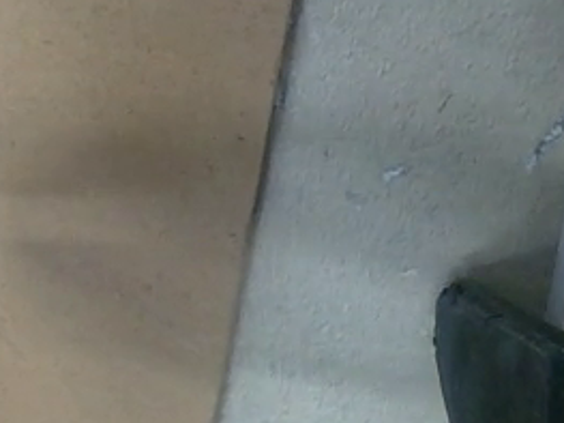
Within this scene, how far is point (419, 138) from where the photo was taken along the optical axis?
0.140 meters

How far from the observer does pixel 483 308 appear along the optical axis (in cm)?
13.6

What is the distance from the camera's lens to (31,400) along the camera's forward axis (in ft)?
0.649

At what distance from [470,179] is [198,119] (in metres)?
0.042

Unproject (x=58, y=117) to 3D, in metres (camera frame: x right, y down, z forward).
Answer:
(-0.038, -0.016, 0.154)

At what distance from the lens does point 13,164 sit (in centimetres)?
16.2

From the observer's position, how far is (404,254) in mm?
152

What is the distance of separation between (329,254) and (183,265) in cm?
2.7

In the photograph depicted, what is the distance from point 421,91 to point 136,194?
0.052m

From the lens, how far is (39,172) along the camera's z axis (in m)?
0.161

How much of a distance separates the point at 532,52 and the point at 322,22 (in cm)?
2.9

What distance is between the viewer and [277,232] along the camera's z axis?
0.156 m

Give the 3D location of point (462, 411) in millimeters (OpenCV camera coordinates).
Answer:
(26, 30, 143)

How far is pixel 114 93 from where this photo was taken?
14.9cm

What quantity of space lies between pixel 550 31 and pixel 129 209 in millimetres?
74

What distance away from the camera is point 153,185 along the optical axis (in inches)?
6.17

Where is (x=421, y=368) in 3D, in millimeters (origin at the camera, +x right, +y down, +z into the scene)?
(23, 27, 165)
